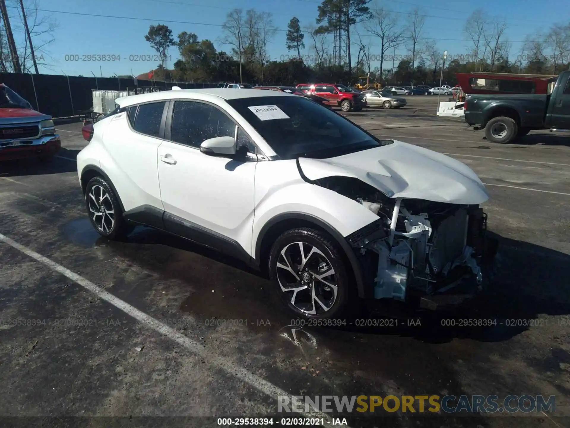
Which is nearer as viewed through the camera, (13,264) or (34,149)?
(13,264)

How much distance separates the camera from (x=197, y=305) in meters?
3.59

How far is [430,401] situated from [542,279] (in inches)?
87.9

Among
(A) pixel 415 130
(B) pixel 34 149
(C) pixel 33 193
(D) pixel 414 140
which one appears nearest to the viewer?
(C) pixel 33 193

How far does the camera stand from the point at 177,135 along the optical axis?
4.01 meters

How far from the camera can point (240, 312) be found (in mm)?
3479

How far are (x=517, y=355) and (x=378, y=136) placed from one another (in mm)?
12541

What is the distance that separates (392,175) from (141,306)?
2.40 m

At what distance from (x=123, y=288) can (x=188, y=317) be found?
0.89m

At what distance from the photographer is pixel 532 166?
9.34 metres

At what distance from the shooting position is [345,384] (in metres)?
2.63

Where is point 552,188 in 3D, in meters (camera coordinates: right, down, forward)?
(4.88, -0.47, 7.40)

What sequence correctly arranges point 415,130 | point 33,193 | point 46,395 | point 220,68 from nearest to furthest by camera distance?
point 46,395, point 33,193, point 415,130, point 220,68

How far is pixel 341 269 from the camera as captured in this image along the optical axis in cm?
289

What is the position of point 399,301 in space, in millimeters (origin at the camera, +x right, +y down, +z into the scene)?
(821, 629, 2916)

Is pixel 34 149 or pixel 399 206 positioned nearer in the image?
pixel 399 206

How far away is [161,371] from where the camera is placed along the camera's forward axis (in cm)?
277

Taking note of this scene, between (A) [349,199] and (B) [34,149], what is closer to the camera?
(A) [349,199]

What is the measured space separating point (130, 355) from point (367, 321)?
1.83m

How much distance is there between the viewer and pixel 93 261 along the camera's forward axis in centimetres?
444

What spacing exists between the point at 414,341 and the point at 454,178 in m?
1.33

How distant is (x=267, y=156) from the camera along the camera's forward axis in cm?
334

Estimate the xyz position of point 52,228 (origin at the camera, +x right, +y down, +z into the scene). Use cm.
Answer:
(-311, 20, 543)
